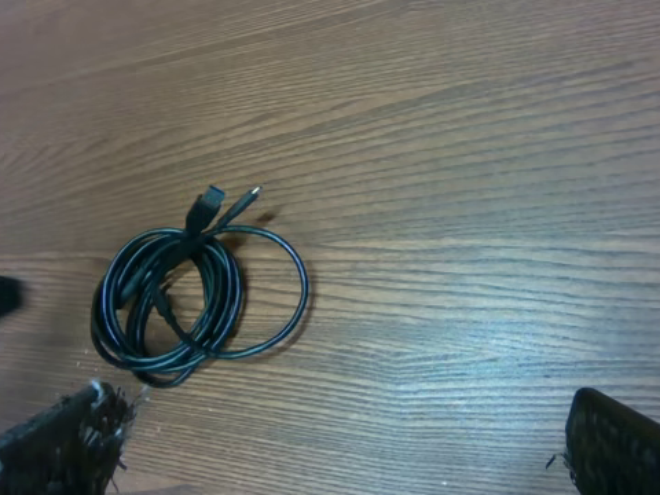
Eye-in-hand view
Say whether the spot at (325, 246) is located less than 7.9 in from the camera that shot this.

no

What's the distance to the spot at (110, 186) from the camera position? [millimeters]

420 mm.

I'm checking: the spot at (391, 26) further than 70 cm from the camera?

no

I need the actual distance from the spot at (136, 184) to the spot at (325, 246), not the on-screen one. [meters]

They're about 0.201 m apart.

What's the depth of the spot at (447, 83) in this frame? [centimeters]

Approximately 32.3 cm.

